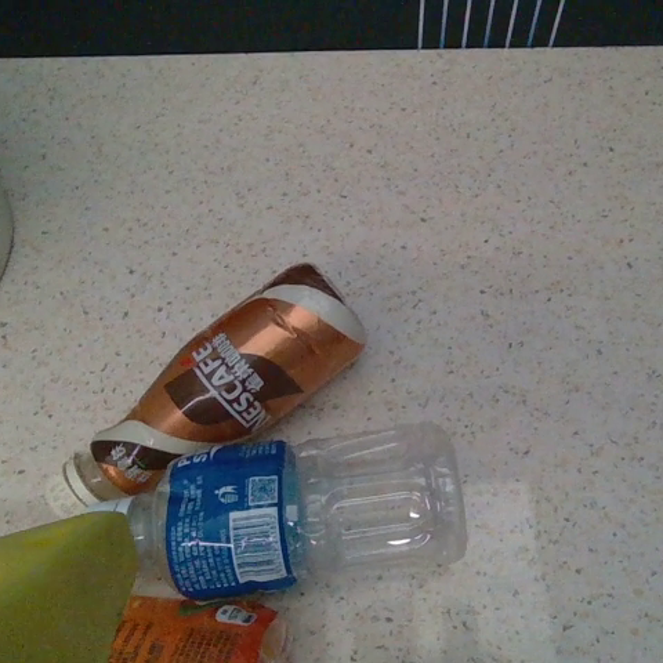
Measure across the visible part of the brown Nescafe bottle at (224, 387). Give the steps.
Actual size ~ 15.2 cm
Opposite edges: (75, 499), (343, 299)
Size in the image = sqrt((343 - 75)**2 + (499 - 299)**2) = 334 px
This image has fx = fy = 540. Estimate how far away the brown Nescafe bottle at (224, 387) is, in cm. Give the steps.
Depth = focal length * actual size / size in the image = 540 * 15.2 / 334 = 24.6 cm
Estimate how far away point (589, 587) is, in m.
0.256
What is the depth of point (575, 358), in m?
0.314
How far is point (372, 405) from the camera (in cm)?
29.8
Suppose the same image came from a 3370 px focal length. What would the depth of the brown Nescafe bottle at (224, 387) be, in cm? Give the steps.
Depth = focal length * actual size / size in the image = 3370 * 15.2 / 334 = 153.4 cm
